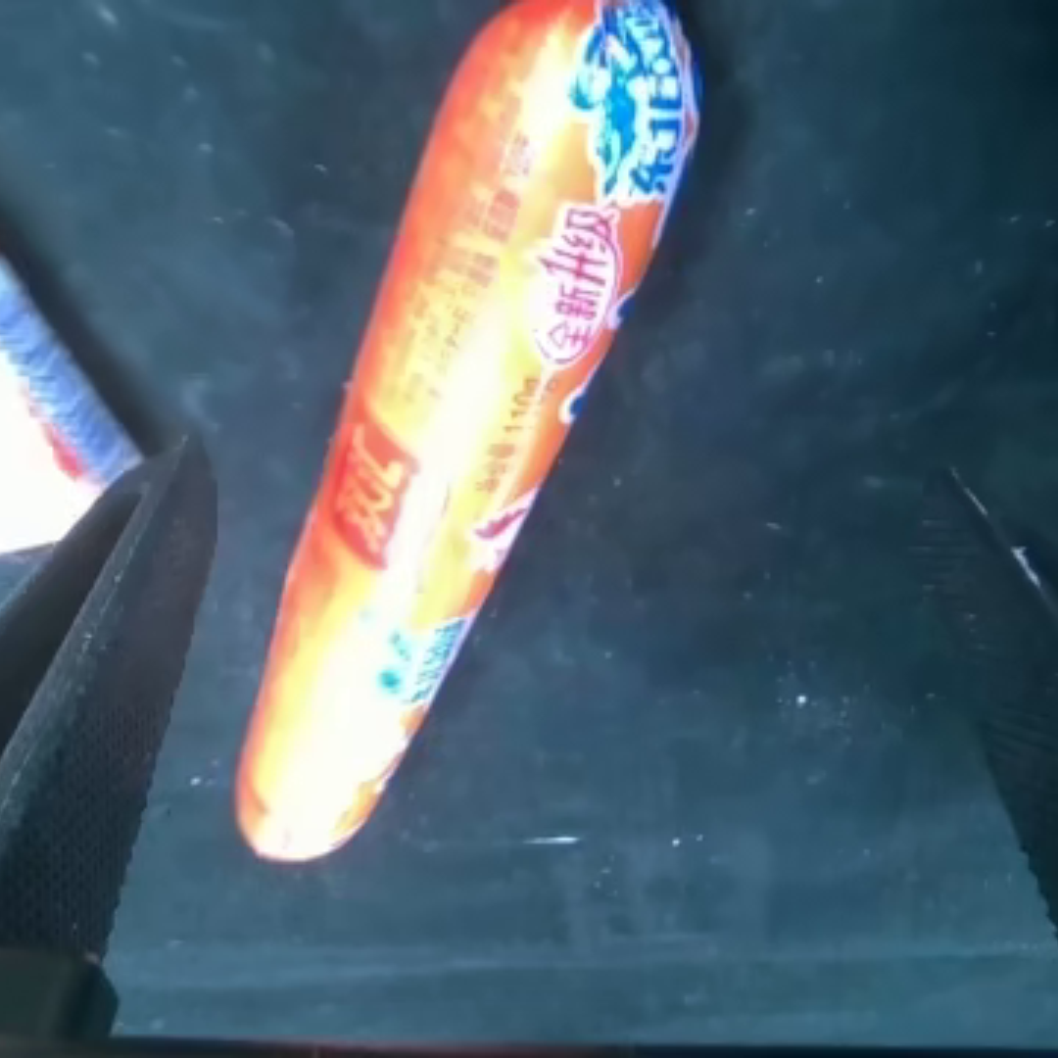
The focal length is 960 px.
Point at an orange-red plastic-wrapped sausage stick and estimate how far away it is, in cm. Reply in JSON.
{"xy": [562, 142], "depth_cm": 9.5}
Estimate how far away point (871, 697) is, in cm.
18.7
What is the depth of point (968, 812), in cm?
21.0
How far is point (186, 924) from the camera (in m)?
0.262
